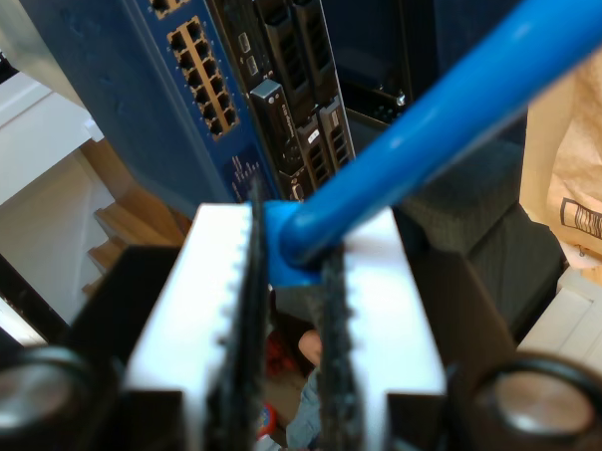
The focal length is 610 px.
estimated depth of point (292, 365): 387.0 centimeters
distance between point (15, 319) and point (598, 177): 44.1 centimeters
Euclidean point (71, 80)–point (422, 70): 33.8 centimeters
